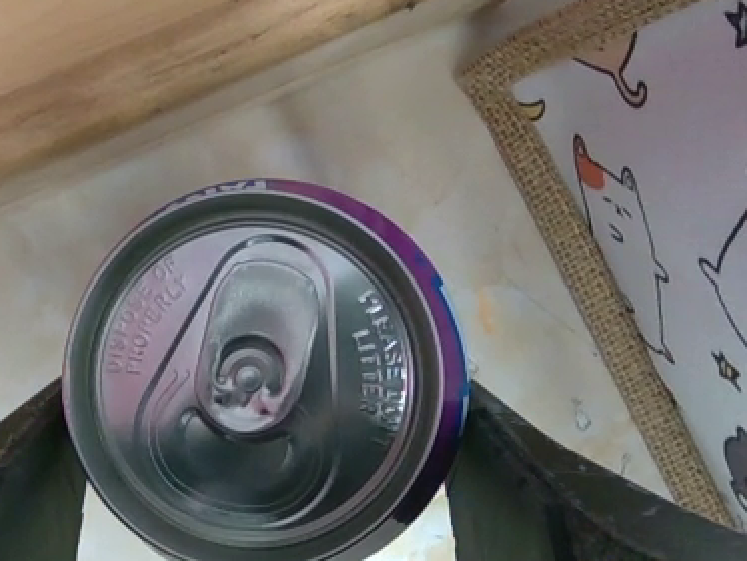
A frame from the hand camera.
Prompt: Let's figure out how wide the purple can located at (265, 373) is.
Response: 0.061 meters

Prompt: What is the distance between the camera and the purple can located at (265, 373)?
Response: 0.119 meters

